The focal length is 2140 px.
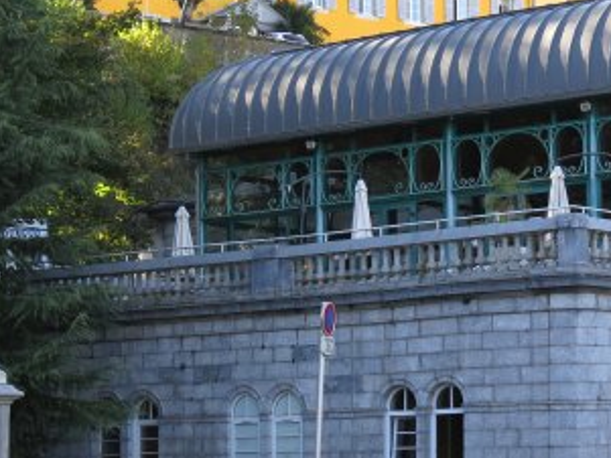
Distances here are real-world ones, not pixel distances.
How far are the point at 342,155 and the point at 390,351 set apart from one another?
31.4ft

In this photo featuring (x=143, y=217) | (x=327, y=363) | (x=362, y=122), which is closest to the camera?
(x=327, y=363)

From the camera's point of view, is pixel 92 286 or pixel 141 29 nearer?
pixel 92 286

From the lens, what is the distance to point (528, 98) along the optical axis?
38185 mm

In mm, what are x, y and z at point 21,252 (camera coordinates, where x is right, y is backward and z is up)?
(-4904, -36932, -403)

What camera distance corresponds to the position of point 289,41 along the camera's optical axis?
71.5m

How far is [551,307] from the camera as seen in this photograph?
3081 cm

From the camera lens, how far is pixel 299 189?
4281 centimetres

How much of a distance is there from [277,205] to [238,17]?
1074 inches

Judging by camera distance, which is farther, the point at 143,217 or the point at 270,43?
the point at 270,43

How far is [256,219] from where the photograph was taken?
43.7 m

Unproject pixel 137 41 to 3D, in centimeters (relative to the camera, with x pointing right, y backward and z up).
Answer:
(-476, -6042, 531)

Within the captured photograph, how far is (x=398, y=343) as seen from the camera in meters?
32.9

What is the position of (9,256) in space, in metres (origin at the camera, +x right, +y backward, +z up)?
(-5.04, -36.37, -0.47)

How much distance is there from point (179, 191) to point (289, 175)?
1279 centimetres

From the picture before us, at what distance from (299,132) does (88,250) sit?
6.06 meters

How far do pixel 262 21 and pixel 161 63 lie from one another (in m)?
15.7

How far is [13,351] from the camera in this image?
116 ft

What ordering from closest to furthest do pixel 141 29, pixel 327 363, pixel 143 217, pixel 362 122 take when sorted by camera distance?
pixel 327 363, pixel 362 122, pixel 143 217, pixel 141 29

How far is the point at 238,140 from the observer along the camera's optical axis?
4299 cm

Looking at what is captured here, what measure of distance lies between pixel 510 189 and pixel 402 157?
9.05 ft

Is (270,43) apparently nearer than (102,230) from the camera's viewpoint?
No

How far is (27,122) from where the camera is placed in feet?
120
